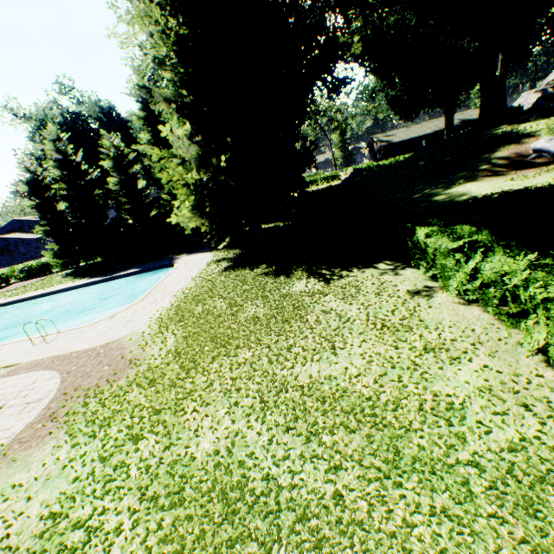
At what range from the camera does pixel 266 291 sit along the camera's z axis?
12.1 m

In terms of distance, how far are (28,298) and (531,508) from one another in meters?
32.9

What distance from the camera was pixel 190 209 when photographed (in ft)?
60.7

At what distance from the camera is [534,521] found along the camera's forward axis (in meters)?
3.41

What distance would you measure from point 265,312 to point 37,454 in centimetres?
708

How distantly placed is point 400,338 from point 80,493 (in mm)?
7493

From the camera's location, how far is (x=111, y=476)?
5.48 m

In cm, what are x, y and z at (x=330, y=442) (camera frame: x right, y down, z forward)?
(95, 297, 496)

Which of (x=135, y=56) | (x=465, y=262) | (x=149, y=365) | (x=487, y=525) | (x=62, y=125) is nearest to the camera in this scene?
(x=487, y=525)

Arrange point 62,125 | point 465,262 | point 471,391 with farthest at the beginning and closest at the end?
point 62,125 > point 465,262 > point 471,391

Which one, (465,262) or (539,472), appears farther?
(465,262)

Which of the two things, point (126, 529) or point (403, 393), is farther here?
point (403, 393)

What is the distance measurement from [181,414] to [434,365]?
5.86 metres

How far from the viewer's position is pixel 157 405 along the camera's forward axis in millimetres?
7047

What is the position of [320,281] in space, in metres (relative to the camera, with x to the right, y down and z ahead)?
(1.85, 0.20, 11.73)

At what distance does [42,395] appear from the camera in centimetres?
888

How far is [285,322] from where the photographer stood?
30.3 ft

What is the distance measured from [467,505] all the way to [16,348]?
59.0ft

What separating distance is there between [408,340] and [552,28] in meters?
53.8

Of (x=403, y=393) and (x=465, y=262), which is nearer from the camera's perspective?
(x=403, y=393)

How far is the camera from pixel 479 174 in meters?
19.5

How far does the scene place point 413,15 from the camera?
3100 cm

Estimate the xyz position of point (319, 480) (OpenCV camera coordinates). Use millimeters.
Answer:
(689, 3277, 4453)
